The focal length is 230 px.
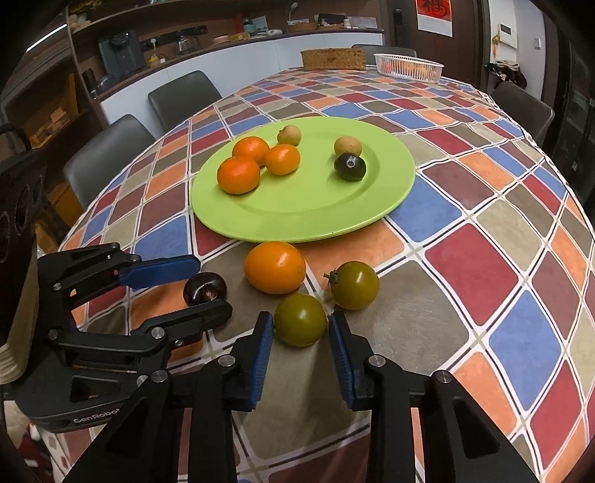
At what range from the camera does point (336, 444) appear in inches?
3.46

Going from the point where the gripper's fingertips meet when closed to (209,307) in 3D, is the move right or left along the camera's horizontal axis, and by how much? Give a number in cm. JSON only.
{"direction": "left", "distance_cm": 5.2}

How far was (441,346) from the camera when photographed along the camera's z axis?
0.359 ft

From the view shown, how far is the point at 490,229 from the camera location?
15.1 centimetres

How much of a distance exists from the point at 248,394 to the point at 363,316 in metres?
0.084

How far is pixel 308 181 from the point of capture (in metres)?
0.207

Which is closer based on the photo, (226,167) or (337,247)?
(337,247)

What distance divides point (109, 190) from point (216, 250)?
374 millimetres

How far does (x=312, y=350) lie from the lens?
12.2 centimetres

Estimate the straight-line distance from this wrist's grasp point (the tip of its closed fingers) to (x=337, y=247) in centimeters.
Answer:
5.9

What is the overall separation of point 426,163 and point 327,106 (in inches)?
9.55

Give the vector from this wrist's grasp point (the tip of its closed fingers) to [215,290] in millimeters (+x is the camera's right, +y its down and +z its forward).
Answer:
(-55, -15, 6)

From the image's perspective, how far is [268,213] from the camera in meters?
0.179

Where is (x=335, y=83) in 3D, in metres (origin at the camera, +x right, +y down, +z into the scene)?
(0.096, -0.479, 0.497)

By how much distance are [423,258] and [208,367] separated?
0.480 feet

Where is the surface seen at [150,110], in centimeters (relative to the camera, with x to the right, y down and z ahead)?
(-69.8, -67.4, 72.7)

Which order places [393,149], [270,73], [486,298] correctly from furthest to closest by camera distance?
[270,73] → [393,149] → [486,298]

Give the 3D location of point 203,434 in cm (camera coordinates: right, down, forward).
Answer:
(-2.6, 4.8, 4.4)

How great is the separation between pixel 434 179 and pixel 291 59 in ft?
6.678

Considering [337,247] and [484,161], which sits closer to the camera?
[337,247]

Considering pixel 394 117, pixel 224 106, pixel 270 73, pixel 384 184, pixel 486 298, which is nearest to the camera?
pixel 486 298

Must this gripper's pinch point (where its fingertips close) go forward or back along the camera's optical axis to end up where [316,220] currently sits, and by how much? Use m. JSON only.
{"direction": "forward", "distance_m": 0.030}

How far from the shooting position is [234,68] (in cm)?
106.7

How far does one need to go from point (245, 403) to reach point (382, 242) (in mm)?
136

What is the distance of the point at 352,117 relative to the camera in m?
0.307

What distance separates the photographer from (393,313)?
5.03 inches

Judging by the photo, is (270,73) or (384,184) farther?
(270,73)
